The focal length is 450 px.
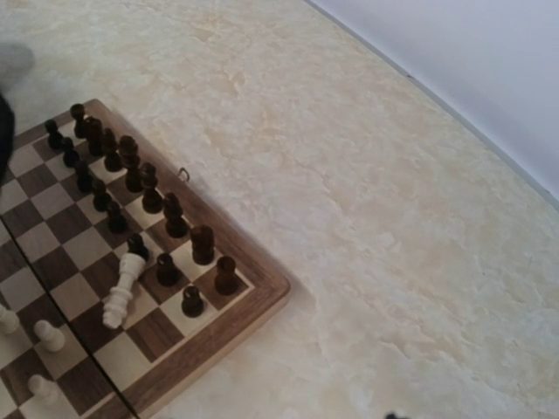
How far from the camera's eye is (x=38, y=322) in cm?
26.3

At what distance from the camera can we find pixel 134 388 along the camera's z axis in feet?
0.885

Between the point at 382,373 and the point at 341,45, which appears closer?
the point at 382,373

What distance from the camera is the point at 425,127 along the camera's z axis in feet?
1.640

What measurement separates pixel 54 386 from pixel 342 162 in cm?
32.8

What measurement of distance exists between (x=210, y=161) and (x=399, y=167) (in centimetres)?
19.5

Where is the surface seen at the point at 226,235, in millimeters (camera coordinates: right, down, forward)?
(-39, 20, 353)

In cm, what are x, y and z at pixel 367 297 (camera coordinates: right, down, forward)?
(7.5, 7.2, 35.9)

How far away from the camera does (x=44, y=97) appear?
1.542ft

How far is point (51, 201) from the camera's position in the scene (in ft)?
1.160

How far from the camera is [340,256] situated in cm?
38.1

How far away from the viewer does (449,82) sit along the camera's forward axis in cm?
54.8

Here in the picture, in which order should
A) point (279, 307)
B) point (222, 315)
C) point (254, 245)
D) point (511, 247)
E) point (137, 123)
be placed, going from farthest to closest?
point (137, 123), point (511, 247), point (254, 245), point (279, 307), point (222, 315)

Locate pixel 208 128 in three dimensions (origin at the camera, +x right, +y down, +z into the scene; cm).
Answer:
(-7.0, -8.5, 46.0)

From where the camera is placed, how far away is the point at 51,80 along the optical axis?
0.490 meters

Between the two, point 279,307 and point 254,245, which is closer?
point 279,307

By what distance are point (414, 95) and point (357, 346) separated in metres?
0.340

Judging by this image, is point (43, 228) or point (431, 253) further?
point (431, 253)

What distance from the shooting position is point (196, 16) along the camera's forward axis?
60.5 centimetres

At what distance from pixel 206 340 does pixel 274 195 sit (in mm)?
164

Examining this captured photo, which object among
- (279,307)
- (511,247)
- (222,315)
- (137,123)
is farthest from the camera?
(137,123)

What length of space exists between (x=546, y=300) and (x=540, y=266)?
0.038 meters

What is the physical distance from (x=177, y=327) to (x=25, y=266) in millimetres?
130
